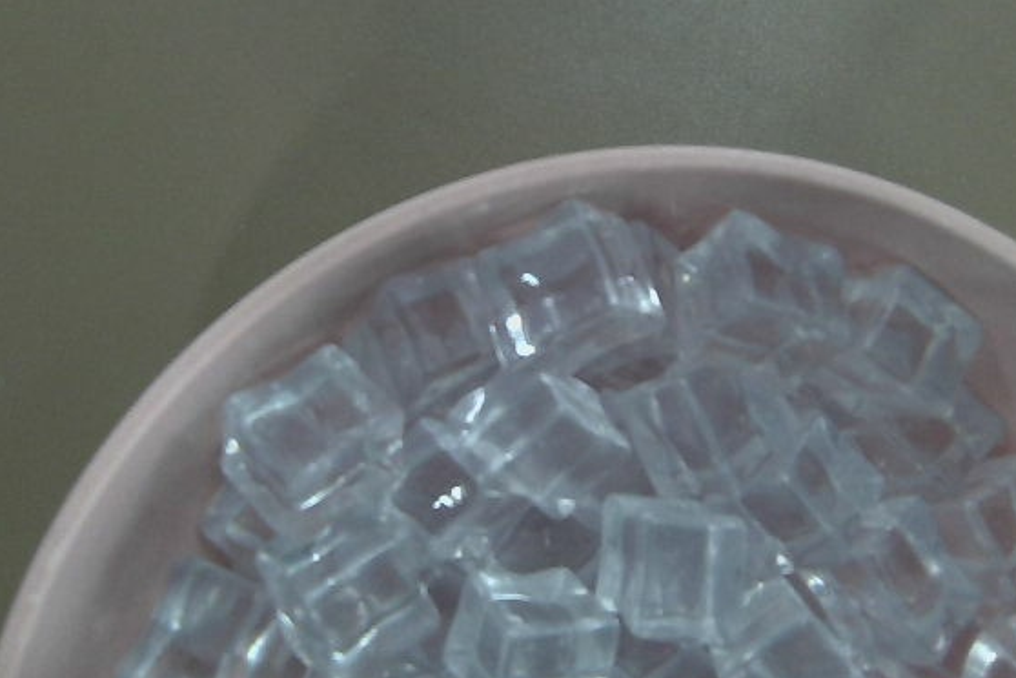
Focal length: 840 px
Prompt: If you faced the camera, which of your ears, right or left, would be farther from the pink bowl near (126, 520)?
Response: Left.

Prompt: Measuring sideways from the pink bowl near (126, 520), which edge of the frame, left or right, could a ruler reach in the shortest distance?
Response: Left.

Prompt: A vertical line starts at the photo's centre and slides sideways. To reach a side edge without ever crossing the ice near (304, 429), which way should it slide, left or right?
Response: Right.

Prompt: With col = 1 - int(2 * x / width), which index would the ice get, column 0 or column 1?
Response: Column 1.

